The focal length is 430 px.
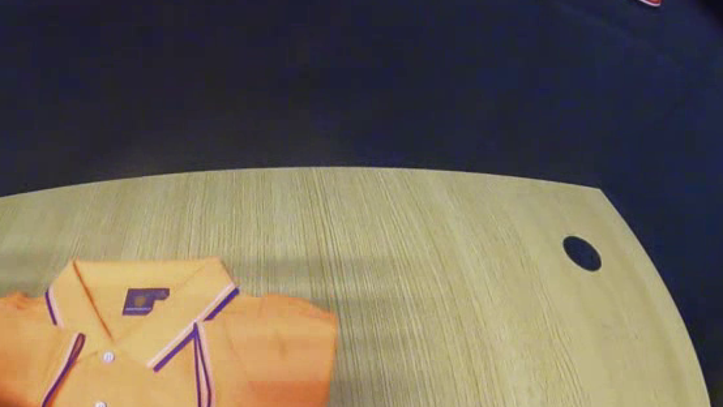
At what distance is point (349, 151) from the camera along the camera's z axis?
47.9cm

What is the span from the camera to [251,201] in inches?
17.02

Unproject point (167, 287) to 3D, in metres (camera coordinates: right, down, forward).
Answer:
(-0.161, 0.077, 0.313)

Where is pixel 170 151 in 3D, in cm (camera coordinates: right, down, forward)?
(-20.4, -7.3, 43.0)

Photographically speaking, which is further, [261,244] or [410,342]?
[261,244]

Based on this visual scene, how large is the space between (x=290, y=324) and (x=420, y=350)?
0.350 feet

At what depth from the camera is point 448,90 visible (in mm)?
410

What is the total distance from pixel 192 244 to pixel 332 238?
134mm

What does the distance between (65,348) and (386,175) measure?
0.402 meters

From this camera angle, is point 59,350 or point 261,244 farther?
point 261,244

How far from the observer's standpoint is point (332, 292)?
13.51 inches

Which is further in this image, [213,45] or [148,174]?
[148,174]

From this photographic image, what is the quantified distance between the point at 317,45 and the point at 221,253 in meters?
0.237

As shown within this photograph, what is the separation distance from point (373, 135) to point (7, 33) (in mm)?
381

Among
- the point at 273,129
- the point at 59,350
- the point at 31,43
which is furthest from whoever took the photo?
the point at 273,129

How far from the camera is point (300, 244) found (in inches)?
15.25

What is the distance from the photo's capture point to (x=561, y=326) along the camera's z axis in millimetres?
359

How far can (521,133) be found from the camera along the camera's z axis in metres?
0.465

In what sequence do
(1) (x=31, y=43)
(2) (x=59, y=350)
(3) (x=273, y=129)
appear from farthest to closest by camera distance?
1. (3) (x=273, y=129)
2. (1) (x=31, y=43)
3. (2) (x=59, y=350)

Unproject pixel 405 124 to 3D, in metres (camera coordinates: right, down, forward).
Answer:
(0.052, -0.097, 0.448)

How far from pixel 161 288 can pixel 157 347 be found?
0.069 m

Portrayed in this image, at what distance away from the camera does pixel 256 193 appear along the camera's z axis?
44.5 cm

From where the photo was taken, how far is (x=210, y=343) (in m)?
0.271
